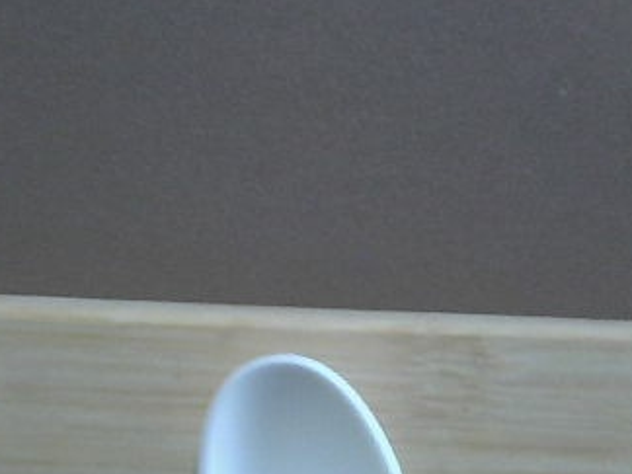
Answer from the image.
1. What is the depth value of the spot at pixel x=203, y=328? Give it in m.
0.149 meters
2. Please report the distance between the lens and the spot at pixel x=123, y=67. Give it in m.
0.162 meters
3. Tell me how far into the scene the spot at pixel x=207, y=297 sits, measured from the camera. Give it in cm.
16.2 centimeters
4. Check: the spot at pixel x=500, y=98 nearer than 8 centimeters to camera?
no
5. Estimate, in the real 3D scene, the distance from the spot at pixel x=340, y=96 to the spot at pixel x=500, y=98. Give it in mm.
29 millimeters
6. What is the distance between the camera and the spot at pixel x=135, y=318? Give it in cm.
14.9 centimeters
